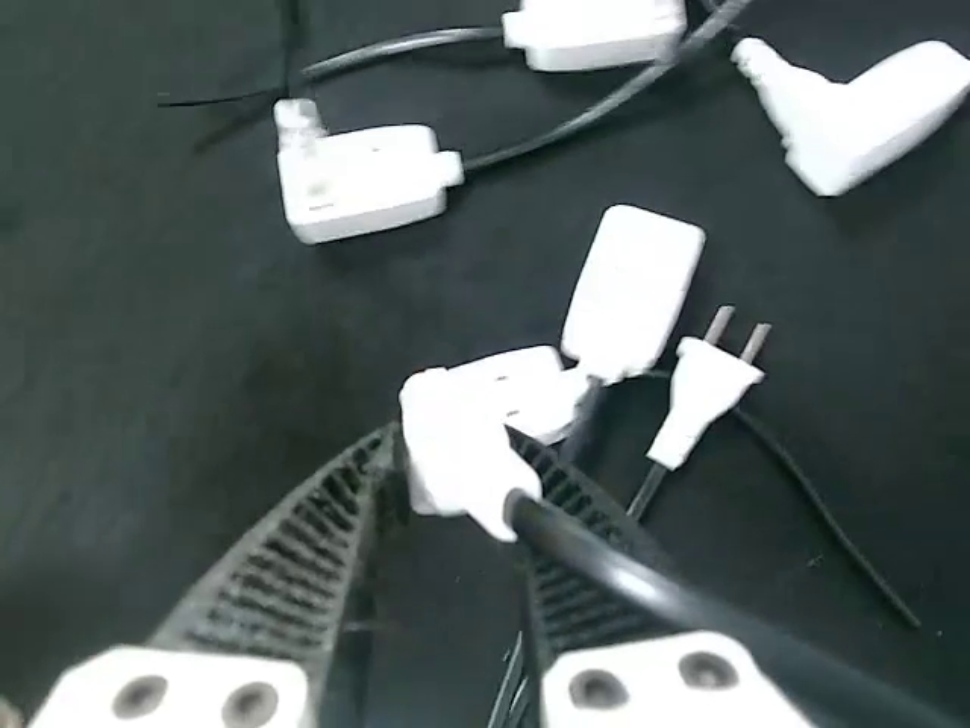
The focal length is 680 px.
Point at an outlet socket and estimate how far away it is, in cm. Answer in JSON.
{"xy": [635, 290], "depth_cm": 20.5}
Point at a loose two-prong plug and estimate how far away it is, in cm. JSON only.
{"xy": [705, 384], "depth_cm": 20.6}
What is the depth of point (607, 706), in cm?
7.4
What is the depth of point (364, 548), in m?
0.099
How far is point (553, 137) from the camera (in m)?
0.234
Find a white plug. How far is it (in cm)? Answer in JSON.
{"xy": [456, 433], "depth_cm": 12.3}
